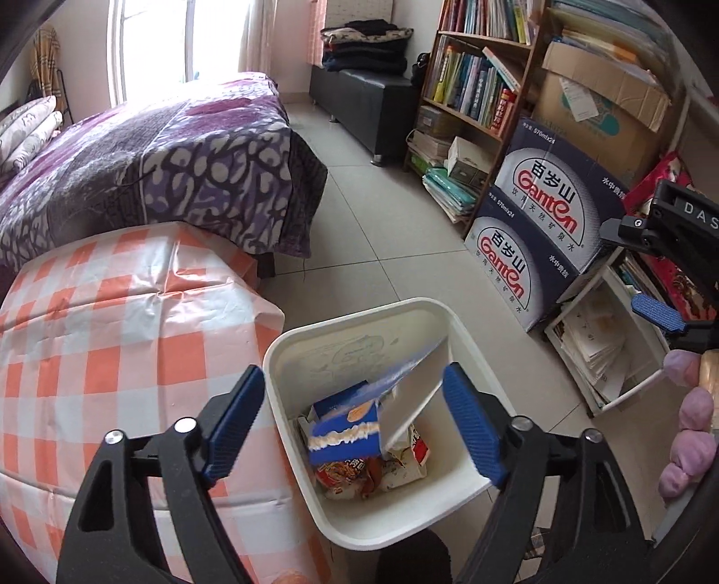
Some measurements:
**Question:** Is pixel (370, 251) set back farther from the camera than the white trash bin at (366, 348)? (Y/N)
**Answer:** Y

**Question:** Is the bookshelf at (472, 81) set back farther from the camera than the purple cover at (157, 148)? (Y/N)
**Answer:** Y

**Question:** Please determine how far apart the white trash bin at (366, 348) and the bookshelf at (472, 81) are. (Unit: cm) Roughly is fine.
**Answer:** About 94 cm apart.

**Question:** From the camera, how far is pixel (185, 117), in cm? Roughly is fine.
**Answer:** Close to 47 cm.

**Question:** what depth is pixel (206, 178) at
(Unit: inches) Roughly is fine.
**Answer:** 15 in.

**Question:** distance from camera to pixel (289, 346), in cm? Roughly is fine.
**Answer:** Maybe 27 cm.

